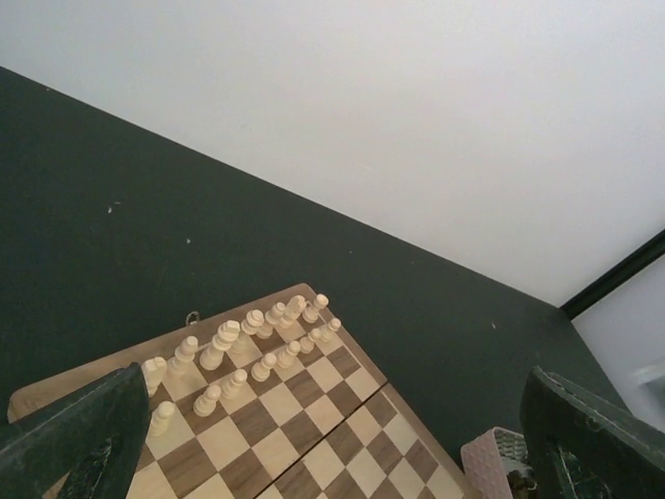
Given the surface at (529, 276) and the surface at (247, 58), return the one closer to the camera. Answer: The surface at (247, 58)
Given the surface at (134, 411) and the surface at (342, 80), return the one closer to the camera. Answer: The surface at (134, 411)
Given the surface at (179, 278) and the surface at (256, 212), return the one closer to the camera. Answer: The surface at (179, 278)
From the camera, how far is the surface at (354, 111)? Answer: 60.8 cm
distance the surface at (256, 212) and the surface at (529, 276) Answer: 62.9 cm
